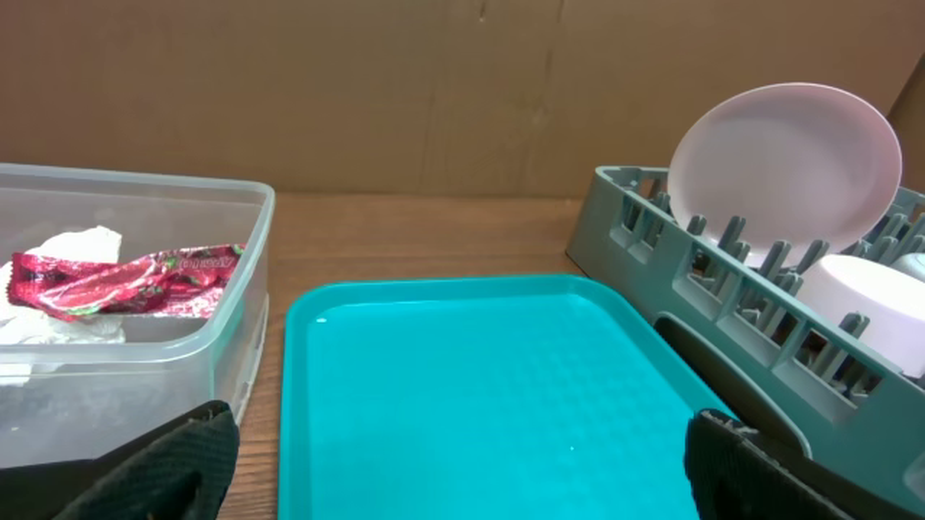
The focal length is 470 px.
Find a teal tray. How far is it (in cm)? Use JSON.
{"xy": [493, 399], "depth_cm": 33.3}
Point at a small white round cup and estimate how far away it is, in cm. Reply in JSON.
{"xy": [849, 283], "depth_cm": 35.8}
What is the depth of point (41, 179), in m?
0.310
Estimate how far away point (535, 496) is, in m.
0.272
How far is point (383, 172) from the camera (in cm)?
61.0
